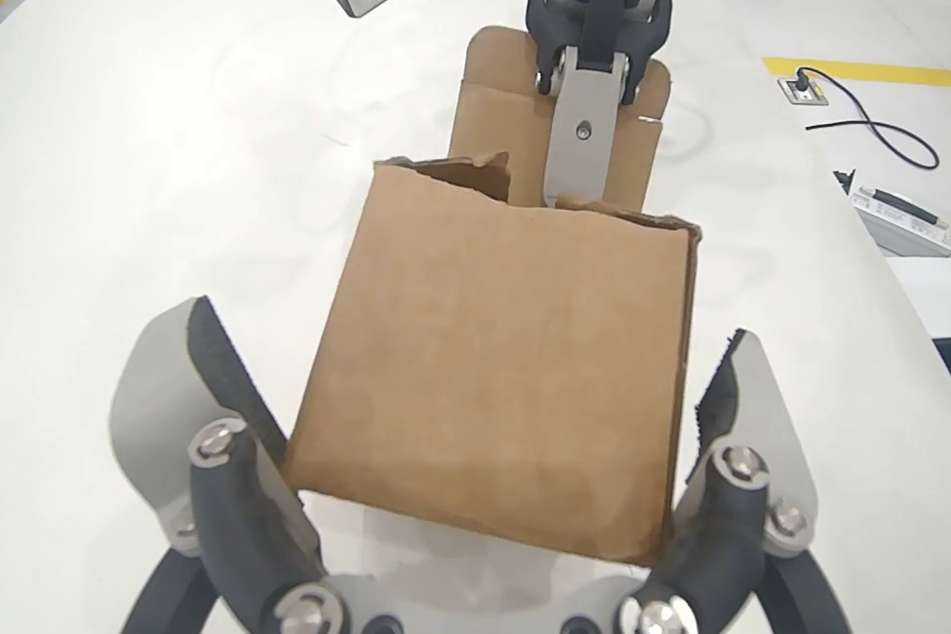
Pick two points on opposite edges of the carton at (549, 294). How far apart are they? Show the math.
Physical size ≈ 8.3 cm
Edges: (351, 247), (689, 328)
Apparent size = √((689 - 351)² + (328 - 247)²) = 348 px
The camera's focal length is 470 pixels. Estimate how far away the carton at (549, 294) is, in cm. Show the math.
Distance from the camera = focal length · physical size / apparent size = 470 · 8.3 / 348 = 11.2 cm
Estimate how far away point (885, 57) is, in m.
1.50
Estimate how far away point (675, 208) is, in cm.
25.4
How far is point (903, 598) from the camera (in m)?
0.15
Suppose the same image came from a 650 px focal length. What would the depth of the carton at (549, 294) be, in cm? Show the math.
Distance from the camera = focal length · physical size / apparent size = 650 · 8.3 / 348 = 15.5 cm
